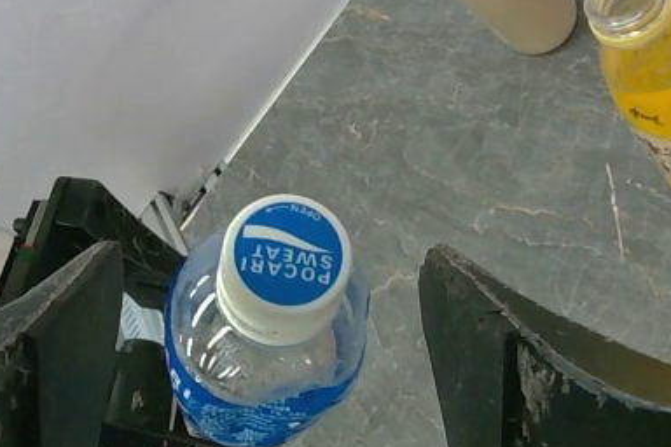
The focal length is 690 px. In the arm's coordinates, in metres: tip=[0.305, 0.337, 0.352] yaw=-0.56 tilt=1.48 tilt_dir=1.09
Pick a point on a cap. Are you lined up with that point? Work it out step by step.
Cap: at (285, 268)
Going straight down, the gripper lands at: (279, 263)
Error right in the picture: about 0.000 m
Error up in the picture: about 0.000 m
Picture right, in the arm's axes = (cos(yaw), sin(yaw)) = (cos(-0.56), sin(-0.56)) = (0.847, -0.531)
Picture up, in the arm's axes = (-sin(yaw), cos(yaw)) = (0.531, 0.847)
Move = error right * picture right + error up * picture up = 0.000 * (0.847, -0.531) + 0.000 * (0.531, 0.847) = (0.000, 0.000) m
Target = tip + move = (0.305, 0.337) + (0.000, 0.000) = (0.305, 0.337) m
Distance to move = sqrt(0.000^2 + 0.000^2) = 0.000 m
Lined up (within 0.02 m)? 0.000 < 0.02, so yes
